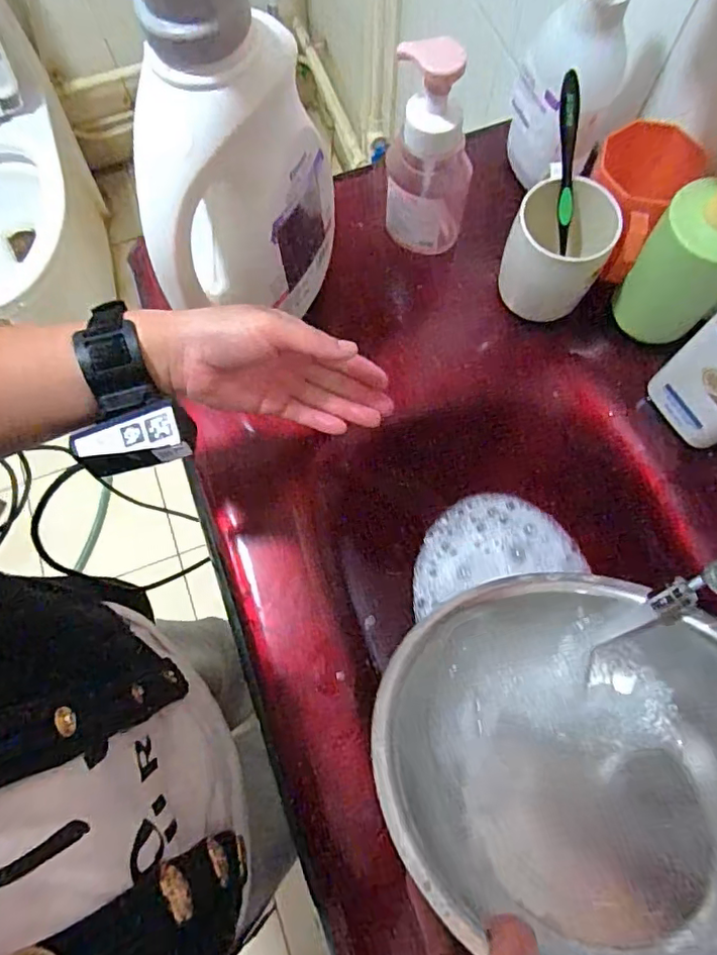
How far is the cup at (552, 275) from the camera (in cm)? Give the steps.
Edge pixels: (591, 179), (522, 319)
Real span ≈ 13.8 cm
Span in pixels = √((591 − 522)² + (319 − 179)²) = 156 px
Focal length ≈ 570 px
Depth = focal length × real span ÷ span in pixels = 570 × 13.8 ÷ 156 = 50.4 cm
